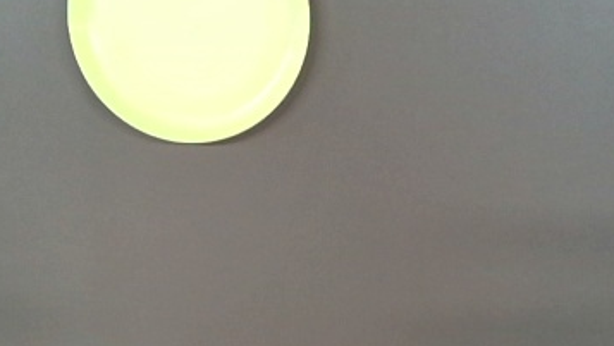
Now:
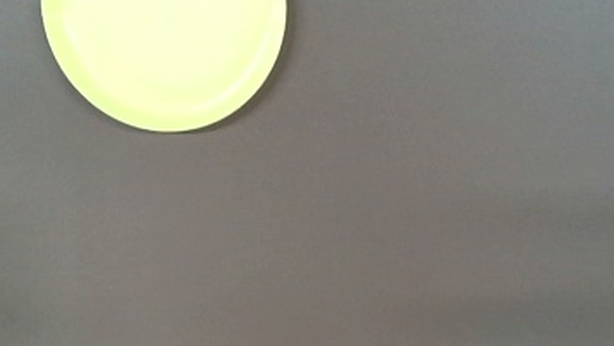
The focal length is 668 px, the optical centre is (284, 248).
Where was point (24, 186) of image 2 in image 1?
[41, 192]
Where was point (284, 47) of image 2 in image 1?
[306, 63]
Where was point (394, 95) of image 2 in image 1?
[412, 114]
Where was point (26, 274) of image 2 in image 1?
[39, 279]
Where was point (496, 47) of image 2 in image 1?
[513, 71]
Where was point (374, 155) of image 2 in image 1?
[389, 173]
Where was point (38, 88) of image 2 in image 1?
[60, 95]
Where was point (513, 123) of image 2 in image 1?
[527, 145]
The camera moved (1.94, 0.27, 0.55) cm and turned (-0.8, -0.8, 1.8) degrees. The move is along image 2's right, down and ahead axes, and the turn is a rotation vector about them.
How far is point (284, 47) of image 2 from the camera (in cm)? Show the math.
Match in image 1: (306, 63)
Lens distortion: small
With the camera's turn undone = (306, 63) rotated by (0.8, 0.8, -1.8) degrees = (309, 52)
Parallax in x = 309 − 284 = 25 px
Pixels from centre = 309 − 284 = 25 px
Depth = (focal length × move right − pixels from centre × move ahead) ÷ parallax = (668 × 1.94 − 25 × 0.55) ÷ 25 = (1295.92 − 13.75) ÷ 25 = 1282.17 ÷ 25 = 51.3 cm
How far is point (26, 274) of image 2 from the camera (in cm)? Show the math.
Match in image 1: (39, 279)
Lens distortion: small
With the camera's turn undone = (39, 279) rotated by (0.8, 0.8, -1.8) degrees = (51, 277)
Parallax in x = 51 − 26 = 25 px
Pixels from centre = 51 − 284 = -233 px
Depth = (focal length × move right − pixels from centre × move ahead) ÷ parallax = (668 × 1.94 − (-233) × 0.55) ÷ 25 = (1295.92 − (-128.15)) ÷ 25 = 1424.07 ÷ 25 = 57.0 cm
